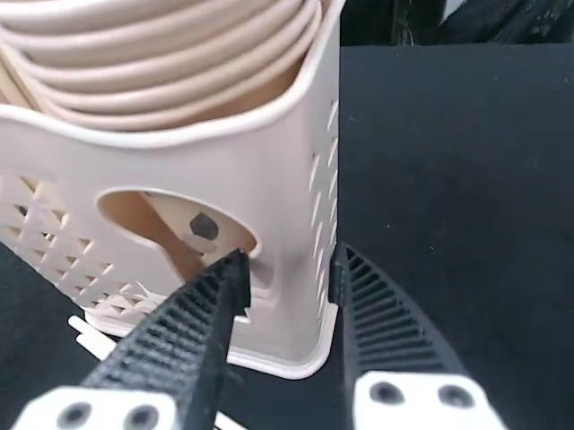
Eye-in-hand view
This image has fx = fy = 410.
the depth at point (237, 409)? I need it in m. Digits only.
0.197
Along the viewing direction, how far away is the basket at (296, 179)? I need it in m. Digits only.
0.110
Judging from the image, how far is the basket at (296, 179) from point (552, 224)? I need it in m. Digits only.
0.198
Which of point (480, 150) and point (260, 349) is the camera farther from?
point (480, 150)
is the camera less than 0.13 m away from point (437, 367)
yes
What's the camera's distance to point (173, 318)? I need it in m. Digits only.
0.100
